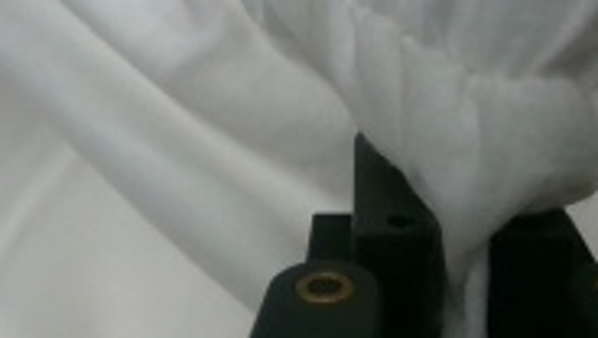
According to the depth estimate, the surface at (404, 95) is 91 mm from the camera.
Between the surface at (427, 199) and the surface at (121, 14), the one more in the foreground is the surface at (427, 199).
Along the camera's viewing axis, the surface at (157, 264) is 208 mm out.
